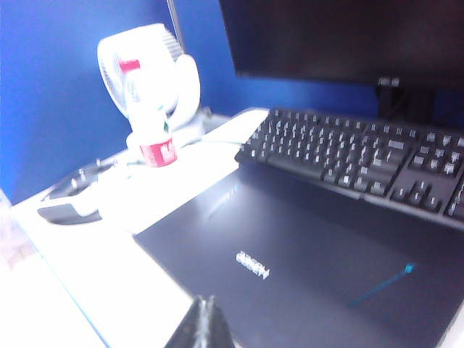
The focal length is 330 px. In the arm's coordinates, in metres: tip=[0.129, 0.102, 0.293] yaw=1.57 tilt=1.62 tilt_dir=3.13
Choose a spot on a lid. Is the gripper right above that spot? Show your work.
Lid: at (312, 268)
Where the gripper would land: below the picture
Offset right in the picture: about 0.049 m
Offset up in the picture: about 0.197 m
Picture right, in the arm's axes = (cos(yaw), sin(yaw)) = (cos(1.57), sin(1.57)) = (0.001, 1.000)
Picture up, in the arm's axes = (-sin(yaw), cos(yaw)) = (-1.000, 0.001)
Move = offset right * picture right + offset up * picture up = 0.049 * (0.001, 1.000) + 0.197 * (-1.000, 0.001) = (-0.197, 0.049) m
New position = tip + move = (0.129, 0.102) + (-0.197, 0.049) = (-0.068, 0.151) m
Length of the move = sqrt((-0.197)^2 + 0.049^2) = 0.203 m
Lined up (within 0.02 m)? 0.203 >= 0.02, so no
